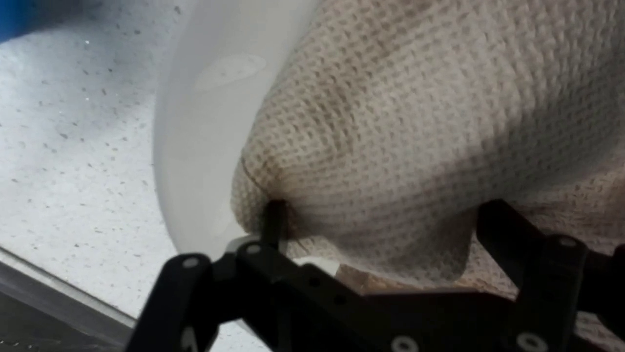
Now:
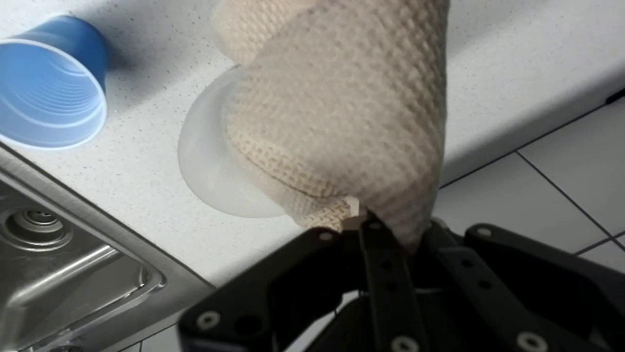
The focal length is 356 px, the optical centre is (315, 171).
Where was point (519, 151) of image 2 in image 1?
out of view
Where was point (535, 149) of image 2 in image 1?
out of view
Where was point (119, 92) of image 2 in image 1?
[87, 82]
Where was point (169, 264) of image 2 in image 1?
out of view
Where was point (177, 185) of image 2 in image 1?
hidden
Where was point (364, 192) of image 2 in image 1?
moved
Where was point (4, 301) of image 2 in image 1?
out of view
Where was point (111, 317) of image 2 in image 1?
out of view
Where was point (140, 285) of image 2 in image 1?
out of view
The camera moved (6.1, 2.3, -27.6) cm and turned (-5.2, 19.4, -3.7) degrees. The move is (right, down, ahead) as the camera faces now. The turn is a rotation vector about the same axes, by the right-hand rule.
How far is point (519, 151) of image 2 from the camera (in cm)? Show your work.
Same point in image 1: out of view, so can't triangulate
Depth ≈ 63.1 cm
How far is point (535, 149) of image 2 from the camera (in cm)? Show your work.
Same point in image 1: out of view, so can't triangulate
Depth ≈ 62.3 cm
